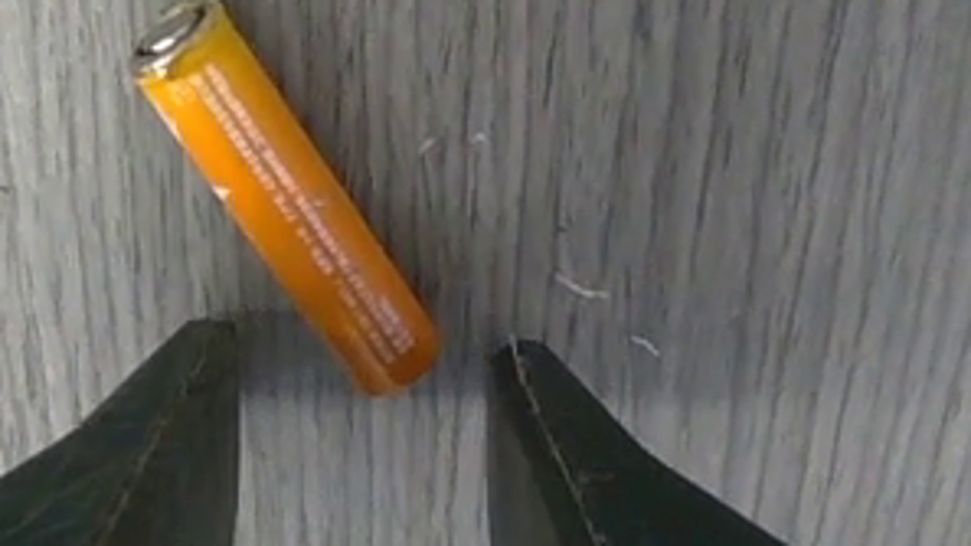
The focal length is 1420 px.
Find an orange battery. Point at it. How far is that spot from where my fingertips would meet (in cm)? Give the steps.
Where the fingertips would meet: at (358, 354), depth: about 14.9 cm
Orange battery: at (210, 89), depth: about 12.9 cm
Ahead = object depth - fingertip depth = 12.9 - 14.9 = -2.0 cm
Right of the fingertips: about -1.3 cm
Down from the fingertips: about -2.6 cm
Distance = sqrt(ahead^2 + right^2 + down^2) = sqrt((-2.0)^2 + (-1.3)^2 + (-2.6)^2) = 3.5 cm
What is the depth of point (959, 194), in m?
0.143
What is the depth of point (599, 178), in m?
0.142
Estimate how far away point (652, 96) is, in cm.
13.8
